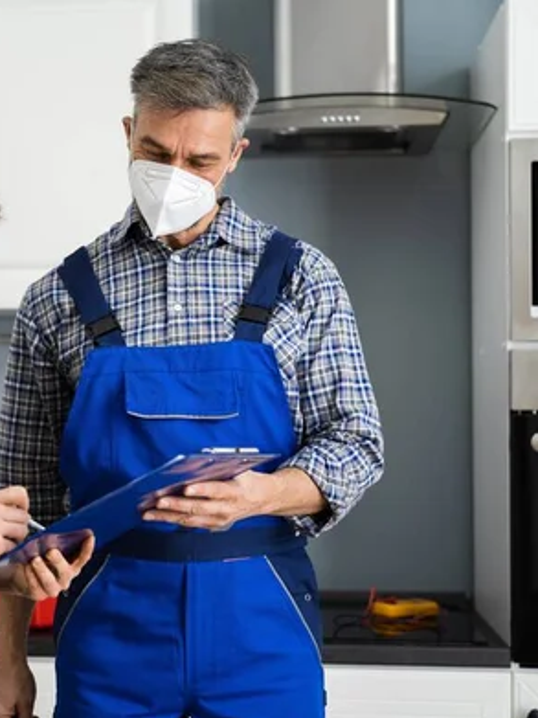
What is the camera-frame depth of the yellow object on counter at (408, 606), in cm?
260.5
